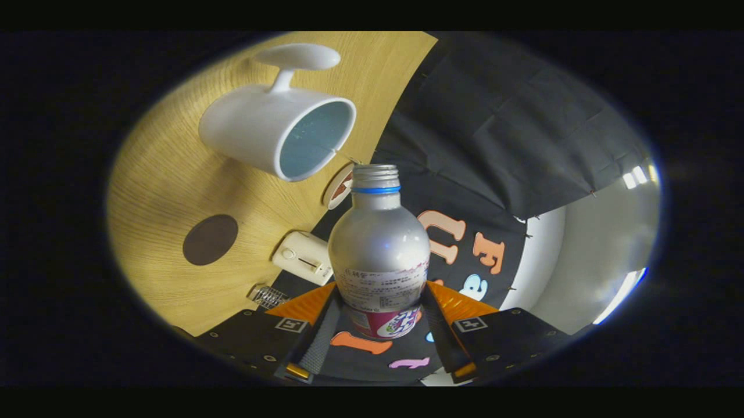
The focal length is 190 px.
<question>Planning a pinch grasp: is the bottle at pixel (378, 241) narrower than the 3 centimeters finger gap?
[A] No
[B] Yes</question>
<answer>A</answer>
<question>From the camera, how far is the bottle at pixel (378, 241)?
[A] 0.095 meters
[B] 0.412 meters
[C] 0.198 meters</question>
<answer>A</answer>
